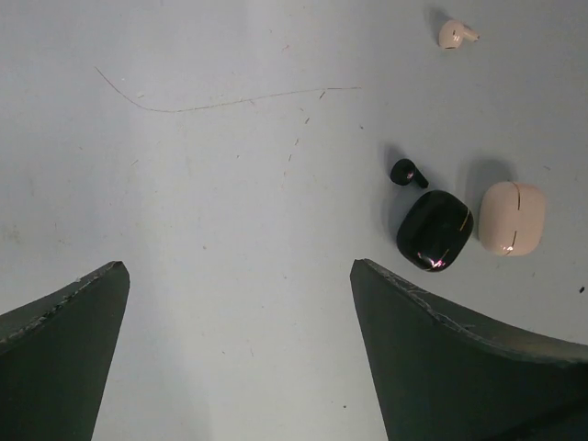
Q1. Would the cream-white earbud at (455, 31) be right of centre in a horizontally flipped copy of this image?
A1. No

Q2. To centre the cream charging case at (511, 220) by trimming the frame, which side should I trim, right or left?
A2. Left

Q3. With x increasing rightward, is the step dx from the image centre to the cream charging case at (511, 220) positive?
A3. Yes

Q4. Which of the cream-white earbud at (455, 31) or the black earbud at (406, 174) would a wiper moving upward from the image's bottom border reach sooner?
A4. The black earbud

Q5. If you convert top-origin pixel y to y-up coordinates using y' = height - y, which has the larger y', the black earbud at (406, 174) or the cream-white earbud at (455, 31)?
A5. The cream-white earbud

